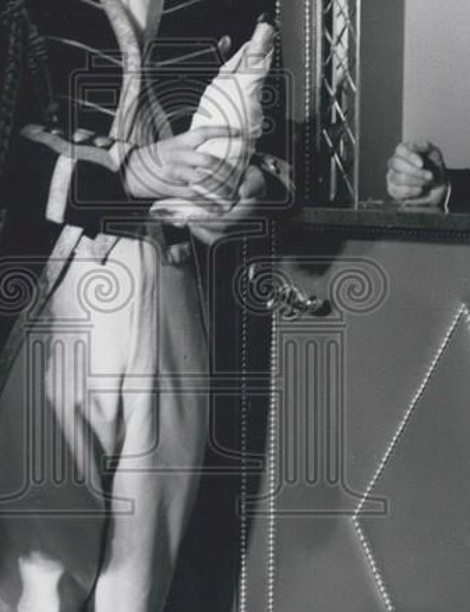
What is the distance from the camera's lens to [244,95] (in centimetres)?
214

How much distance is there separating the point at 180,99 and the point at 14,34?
0.25 meters

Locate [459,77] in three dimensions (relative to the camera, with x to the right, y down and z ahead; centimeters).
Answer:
(35, -35, 237)

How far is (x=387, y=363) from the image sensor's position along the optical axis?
218cm

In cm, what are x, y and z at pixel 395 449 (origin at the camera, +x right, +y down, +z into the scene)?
(23, 21, 218)

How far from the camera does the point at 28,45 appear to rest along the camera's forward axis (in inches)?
80.6

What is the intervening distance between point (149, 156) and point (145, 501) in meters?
0.49

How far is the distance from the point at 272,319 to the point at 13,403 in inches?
15.9

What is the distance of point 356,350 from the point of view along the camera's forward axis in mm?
2209

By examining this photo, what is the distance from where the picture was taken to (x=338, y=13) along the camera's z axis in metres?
2.26

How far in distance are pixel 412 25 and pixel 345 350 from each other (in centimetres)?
55

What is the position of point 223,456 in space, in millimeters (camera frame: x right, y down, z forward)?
(-17, 225, 2274)

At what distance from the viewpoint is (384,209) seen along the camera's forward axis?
214 cm

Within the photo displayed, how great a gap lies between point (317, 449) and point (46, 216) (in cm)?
53

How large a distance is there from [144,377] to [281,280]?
0.85ft

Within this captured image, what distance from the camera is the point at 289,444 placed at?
2.25 m

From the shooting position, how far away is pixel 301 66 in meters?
2.21

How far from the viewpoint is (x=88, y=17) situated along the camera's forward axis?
207cm
